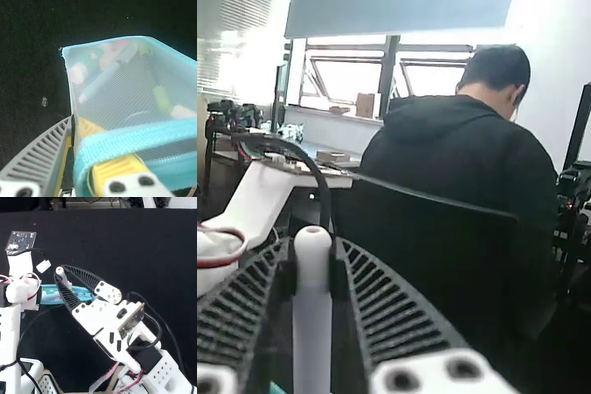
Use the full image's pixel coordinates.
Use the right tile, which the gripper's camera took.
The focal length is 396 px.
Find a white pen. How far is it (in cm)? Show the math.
Pixel: (311, 306)
Edges: (292, 309), (331, 309)
Span in pixels = 331 − 292 = 39 px
Physical span ≈ 1.3 cm
Distance = focal length × physical span ÷ span in pixels = 396 × 1.3 ÷ 39 = 13.2 cm
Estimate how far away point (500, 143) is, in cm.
64.9
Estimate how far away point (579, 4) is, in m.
1.81
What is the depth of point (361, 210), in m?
0.76
